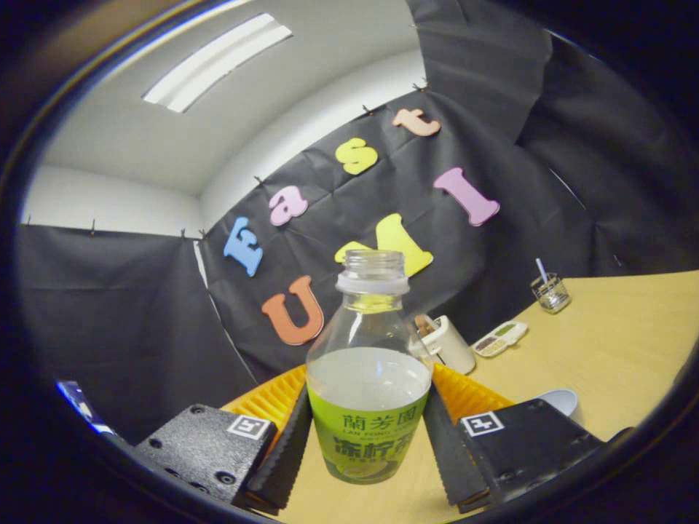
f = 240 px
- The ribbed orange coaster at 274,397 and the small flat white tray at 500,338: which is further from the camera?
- The small flat white tray
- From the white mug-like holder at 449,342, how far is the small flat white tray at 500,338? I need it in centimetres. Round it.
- 18 cm
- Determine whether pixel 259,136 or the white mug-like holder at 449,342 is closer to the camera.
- The white mug-like holder at 449,342
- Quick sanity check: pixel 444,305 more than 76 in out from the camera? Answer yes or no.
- No
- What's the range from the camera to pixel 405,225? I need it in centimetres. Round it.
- 92 cm
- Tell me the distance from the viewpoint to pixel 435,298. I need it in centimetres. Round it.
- 81 cm
